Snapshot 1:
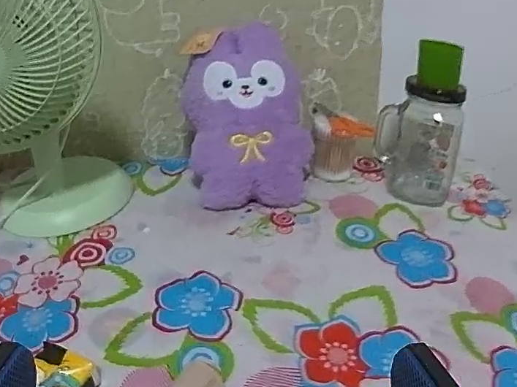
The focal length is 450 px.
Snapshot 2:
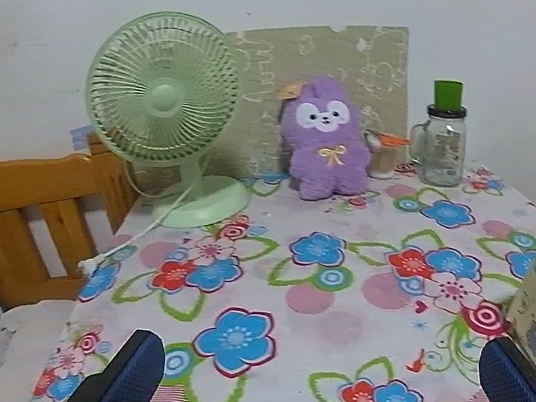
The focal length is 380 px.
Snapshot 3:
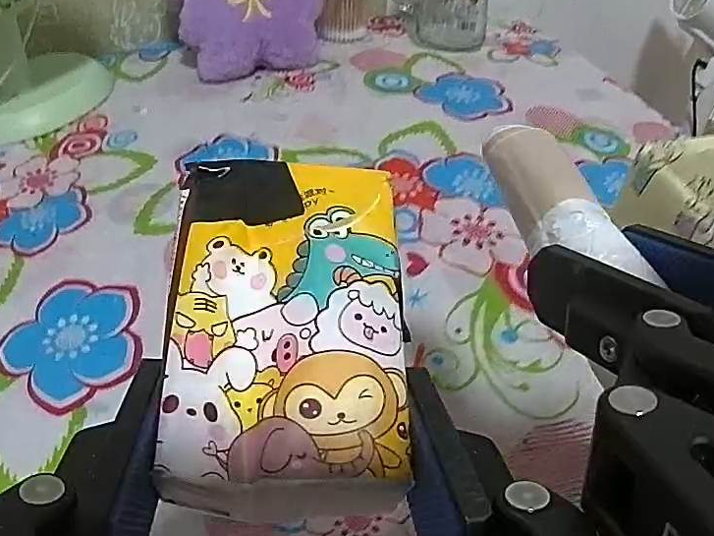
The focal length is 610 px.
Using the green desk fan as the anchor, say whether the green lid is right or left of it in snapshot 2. Right.
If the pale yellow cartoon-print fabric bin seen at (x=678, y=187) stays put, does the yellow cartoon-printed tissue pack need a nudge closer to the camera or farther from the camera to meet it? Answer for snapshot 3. Farther.
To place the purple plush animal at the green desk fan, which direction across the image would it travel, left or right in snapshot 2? Left.
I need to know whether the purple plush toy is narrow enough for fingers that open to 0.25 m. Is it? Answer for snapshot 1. Yes.
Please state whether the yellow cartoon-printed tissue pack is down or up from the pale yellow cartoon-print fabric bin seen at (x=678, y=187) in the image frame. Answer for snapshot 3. Down.
